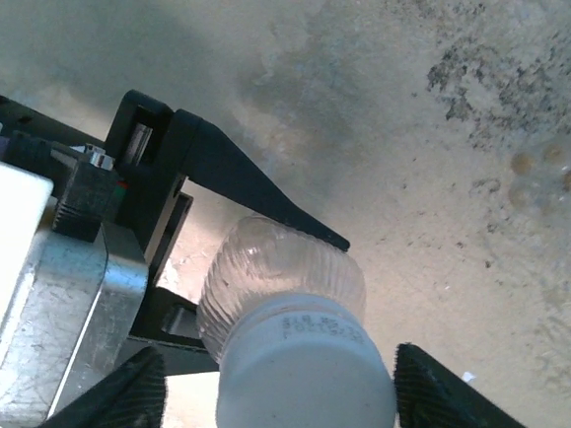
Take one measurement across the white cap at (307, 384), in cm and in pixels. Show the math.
Real size ~ 3.9 cm
Edges: (220, 384), (392, 384)
Size in the image = 392 - 220 = 172 px
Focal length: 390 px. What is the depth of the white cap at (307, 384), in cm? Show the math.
Distance from the camera = focal length * real size / size in the image = 390 * 3.9 / 172 = 8.8 cm
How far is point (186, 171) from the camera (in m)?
0.140
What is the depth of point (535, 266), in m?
0.293
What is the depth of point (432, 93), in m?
0.273
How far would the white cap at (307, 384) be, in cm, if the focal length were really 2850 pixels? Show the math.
Distance from the camera = focal length * real size / size in the image = 2850 * 3.9 / 172 = 64.6 cm
